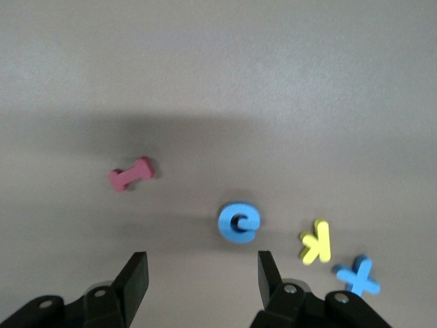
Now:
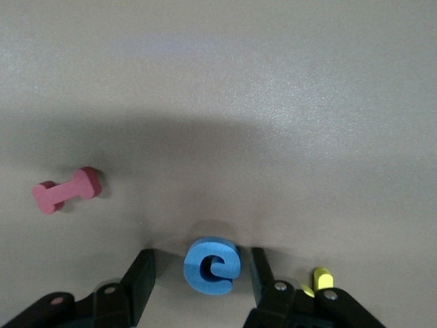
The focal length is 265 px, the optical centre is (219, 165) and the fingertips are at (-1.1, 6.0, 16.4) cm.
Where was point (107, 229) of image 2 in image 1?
[162, 201]
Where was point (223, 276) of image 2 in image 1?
[247, 228]
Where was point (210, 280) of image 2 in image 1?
[238, 232]
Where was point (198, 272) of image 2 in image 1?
[229, 226]
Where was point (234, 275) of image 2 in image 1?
[255, 227]
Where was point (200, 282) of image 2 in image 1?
[231, 234]
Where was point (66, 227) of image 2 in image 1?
[133, 201]
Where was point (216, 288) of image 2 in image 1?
[243, 237]
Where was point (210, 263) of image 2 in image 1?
[237, 220]
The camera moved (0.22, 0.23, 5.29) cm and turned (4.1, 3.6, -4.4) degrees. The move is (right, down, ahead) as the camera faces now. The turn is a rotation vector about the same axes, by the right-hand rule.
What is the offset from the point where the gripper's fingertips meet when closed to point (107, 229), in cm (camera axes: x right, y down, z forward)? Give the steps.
Same point in image 1: (162, 201)
Lens distortion: small
With the camera's turn undone = (162, 201) rotated by (-4.1, -3.6, 4.4) degrees = (140, 216)
Disparity in x = 140 - 107 = 33 px
Pixels from centre = 140 - 219 = -79 px
Depth = (focal length * move right - pixels from centre * move ahead) / disparity = (265 * 0.22 - (-79) * 5.29) / 33 = (58.3 - (-417.91)) / 33 = 476.21 / 33 = 14.4 cm
Right of the camera = (x - centre x) * depth / focal length = (107 - 219) * 14.4 / 265 = -6.1 cm
Down from the camera = (y - centre y) * depth / focal length = (229 - 165) * 14.4 / 265 = 3.5 cm
Offset = (right, down, depth) - fingertips = (-6.1, 3.5, 14.4) - (-1.1, 6.0, 16.4) = (-5.0, -2.5, -2.0) cm
Between the fingers? no
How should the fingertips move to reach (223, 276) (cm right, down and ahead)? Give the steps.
Same point in image 1: (247, 228)
Lens distortion: small
With the camera's turn undone = (247, 228) rotated by (-4.1, -3.6, 4.4) degrees = (225, 249)
Disparity in y = 249 - 276 = -27 px
Pixels from centre = 249 - 165 = 84 px
Depth = (focal length * move down - pixels from centre * move ahead) / disparity = (265 * 0.23 - 84 * 5.29) / (-27) = (60.95 - 444.36) / (-27) = -383.41 / (-27) = 14.2 cm
Right of the camera = (x - centre x) * depth / focal length = (223 - 219) * 14.2 / 265 = 0.2 cm
Down from the camera = (y - centre y) * depth / focal length = (276 - 165) * 14.2 / 265 = 5.9 cm
Offset = (right, down, depth) - fingertips = (0.2, 5.9, 14.2) - (-1.1, 6.0, 16.4) = (1.3, -0.1, -2.2) cm
Between the fingers? yes
